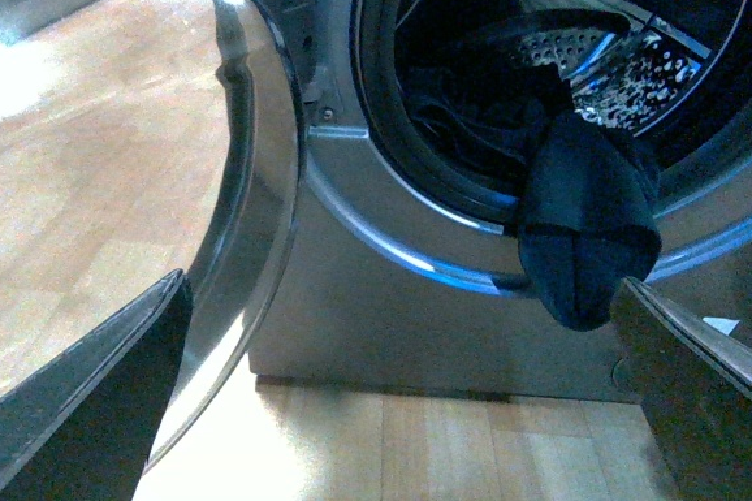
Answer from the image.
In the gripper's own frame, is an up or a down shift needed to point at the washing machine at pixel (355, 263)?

down

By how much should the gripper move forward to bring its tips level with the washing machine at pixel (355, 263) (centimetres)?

~33.9 centimetres

